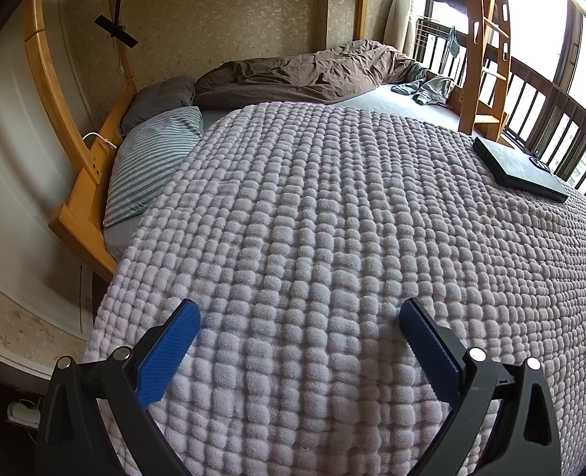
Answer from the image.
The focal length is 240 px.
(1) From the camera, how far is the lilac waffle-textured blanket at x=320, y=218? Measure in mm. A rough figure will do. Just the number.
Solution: 142
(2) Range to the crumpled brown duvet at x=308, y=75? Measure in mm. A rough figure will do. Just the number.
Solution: 1243
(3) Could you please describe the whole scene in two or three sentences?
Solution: A bed with a wooden frame is covered by a textured greyish blanket, with pillows on the left and crumpled dark fabric at the far side. Two dark gripper fingers with blue pads reach in from the bottom of the view. A wooden ladder and a dark railing stand at the upper right, near a flat black object lying on the bed.
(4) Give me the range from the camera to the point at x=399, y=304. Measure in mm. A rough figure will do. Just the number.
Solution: 110
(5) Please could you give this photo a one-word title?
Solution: Bedroom
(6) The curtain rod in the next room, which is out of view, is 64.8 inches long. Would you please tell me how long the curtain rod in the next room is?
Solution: The curtain rod in the next room is 64.8 inches long.
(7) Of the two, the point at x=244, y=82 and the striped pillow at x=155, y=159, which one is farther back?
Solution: point at x=244, y=82
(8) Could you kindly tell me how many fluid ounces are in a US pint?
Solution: There are 16 US fluid ounces in a US pint.
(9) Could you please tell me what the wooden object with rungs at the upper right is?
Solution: It is a wooden ladder.
